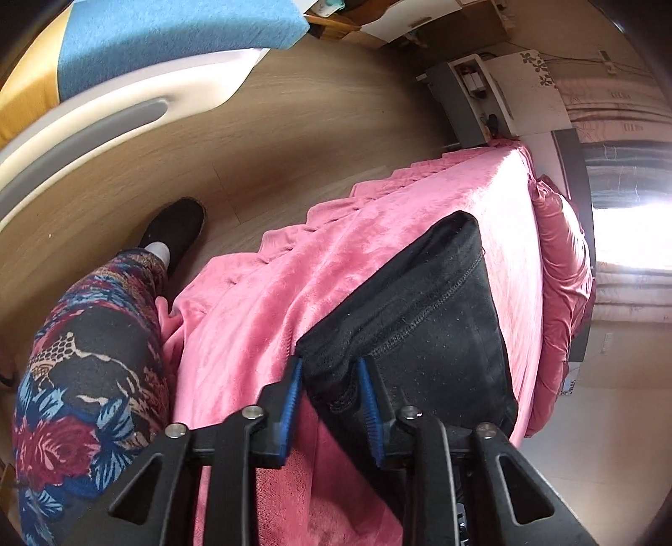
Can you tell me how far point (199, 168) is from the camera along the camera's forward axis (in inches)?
18.85

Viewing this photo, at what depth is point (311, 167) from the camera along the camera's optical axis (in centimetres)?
66.6

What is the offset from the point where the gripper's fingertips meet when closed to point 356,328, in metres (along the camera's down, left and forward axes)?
(-0.015, -0.014, 0.004)

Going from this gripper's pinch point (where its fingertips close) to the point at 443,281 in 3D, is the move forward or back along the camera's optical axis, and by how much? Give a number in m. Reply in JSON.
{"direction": "forward", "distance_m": 0.041}

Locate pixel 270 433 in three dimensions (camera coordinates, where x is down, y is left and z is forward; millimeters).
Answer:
(44, 19, 70)

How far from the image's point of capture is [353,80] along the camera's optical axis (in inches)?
30.50

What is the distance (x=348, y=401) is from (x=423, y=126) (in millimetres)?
1421

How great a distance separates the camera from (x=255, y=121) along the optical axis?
551 mm

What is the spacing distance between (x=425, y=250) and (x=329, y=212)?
1.062ft

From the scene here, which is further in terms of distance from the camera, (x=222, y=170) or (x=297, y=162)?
(x=297, y=162)

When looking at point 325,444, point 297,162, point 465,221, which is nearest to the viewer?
point 325,444

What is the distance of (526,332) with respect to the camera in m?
0.500

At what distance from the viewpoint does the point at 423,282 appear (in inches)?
6.37

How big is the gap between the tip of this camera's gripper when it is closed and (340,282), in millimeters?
61

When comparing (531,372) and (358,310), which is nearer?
(358,310)

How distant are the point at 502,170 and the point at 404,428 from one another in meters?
0.623

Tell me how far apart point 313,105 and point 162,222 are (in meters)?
0.587

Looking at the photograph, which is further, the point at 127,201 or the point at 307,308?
the point at 127,201

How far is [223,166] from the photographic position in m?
0.512

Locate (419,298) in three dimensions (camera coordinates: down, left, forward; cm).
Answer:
(0.4, -5.7, 15.8)

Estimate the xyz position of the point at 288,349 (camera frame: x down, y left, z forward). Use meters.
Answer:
(0.031, 0.022, 0.134)

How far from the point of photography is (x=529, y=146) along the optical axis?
1.061m

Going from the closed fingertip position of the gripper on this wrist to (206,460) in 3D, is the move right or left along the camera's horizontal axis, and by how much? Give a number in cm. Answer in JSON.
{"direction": "left", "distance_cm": 3.8}

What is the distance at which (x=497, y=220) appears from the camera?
13.52 inches

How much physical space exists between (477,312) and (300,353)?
6.50 inches

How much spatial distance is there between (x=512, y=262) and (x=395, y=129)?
0.839 metres

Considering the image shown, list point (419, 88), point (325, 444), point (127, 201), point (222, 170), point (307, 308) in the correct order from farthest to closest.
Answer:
point (419, 88) > point (222, 170) > point (127, 201) > point (307, 308) > point (325, 444)
